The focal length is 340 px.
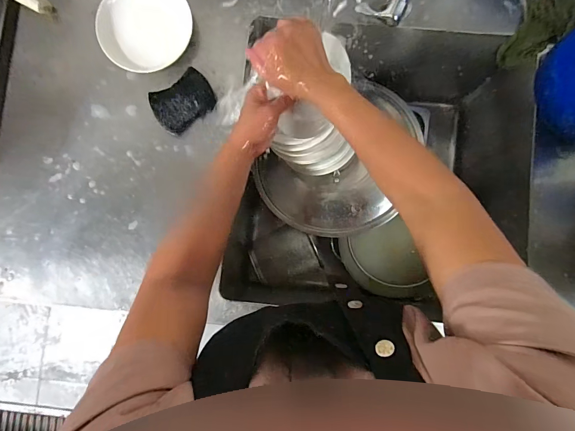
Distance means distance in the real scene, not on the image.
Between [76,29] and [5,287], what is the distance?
16.75 inches

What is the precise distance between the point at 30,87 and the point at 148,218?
0.966 feet

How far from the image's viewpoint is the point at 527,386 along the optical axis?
18.3cm

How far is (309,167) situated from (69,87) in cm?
41.6

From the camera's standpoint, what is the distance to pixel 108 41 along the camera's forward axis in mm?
535

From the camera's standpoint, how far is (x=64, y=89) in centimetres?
54.7

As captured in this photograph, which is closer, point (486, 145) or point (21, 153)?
point (21, 153)

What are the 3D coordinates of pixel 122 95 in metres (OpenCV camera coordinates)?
(-0.262, -0.191, 0.536)

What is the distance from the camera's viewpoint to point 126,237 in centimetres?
51.5

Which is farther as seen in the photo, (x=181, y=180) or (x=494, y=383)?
(x=181, y=180)

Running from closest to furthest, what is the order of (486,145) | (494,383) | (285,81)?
(494,383)
(285,81)
(486,145)

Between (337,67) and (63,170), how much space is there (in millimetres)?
446

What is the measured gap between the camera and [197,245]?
393 mm

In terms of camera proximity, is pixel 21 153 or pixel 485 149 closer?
pixel 21 153

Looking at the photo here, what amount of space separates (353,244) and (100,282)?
0.466 metres

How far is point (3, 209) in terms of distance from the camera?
534 mm

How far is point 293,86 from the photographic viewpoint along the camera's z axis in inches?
16.33

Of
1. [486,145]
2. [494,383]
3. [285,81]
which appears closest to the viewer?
[494,383]

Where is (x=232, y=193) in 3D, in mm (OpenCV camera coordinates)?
(-70, -28, 430)

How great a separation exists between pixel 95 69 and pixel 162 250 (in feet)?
1.162

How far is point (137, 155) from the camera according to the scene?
0.530 m

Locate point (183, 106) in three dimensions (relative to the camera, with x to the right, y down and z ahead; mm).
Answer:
(-162, -168, 524)

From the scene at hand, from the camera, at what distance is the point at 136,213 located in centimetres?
51.8
